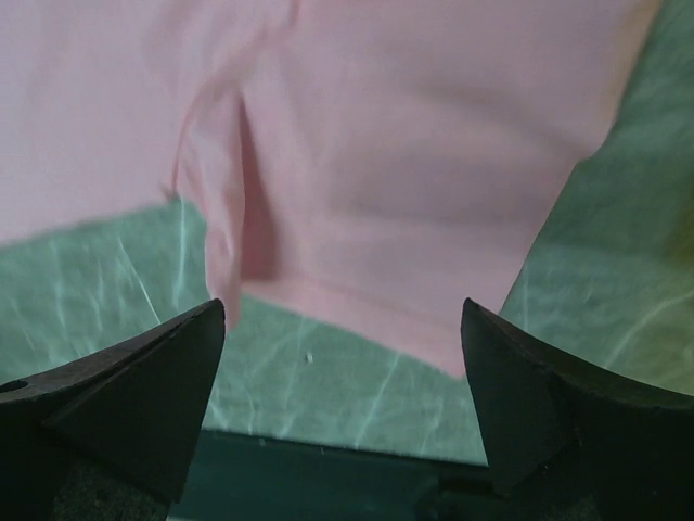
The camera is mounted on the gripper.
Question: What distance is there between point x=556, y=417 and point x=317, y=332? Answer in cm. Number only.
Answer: 16.4

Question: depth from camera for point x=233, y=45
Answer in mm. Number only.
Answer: 167

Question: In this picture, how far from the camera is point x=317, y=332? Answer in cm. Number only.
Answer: 23.0

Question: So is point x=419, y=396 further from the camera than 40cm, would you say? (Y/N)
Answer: N

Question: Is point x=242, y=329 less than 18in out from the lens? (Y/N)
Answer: Y

